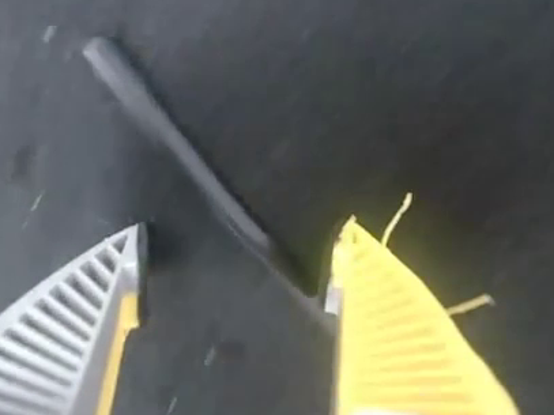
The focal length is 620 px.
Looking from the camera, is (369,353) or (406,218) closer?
(369,353)

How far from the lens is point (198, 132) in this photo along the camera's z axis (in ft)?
0.365

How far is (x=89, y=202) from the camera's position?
113mm

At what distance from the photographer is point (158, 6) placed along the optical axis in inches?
3.87

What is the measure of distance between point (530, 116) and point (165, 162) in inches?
2.70

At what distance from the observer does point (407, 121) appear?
11.8 cm

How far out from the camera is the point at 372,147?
0.392 feet

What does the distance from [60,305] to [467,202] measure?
0.263ft

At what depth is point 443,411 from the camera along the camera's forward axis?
85 millimetres

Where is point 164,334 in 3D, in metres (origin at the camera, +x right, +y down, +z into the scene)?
(-0.024, 0.027, 0.134)

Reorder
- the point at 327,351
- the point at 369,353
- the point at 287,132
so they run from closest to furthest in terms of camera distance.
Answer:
the point at 369,353 → the point at 287,132 → the point at 327,351

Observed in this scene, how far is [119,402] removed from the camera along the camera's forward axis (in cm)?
14.1

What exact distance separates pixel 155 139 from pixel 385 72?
0.043 m

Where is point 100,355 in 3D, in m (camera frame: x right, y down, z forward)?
(-0.027, 0.023, 0.095)

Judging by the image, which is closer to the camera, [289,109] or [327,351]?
[289,109]

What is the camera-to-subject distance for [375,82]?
0.372 ft

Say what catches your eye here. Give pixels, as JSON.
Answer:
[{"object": "thin black cord", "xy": [184, 161]}]
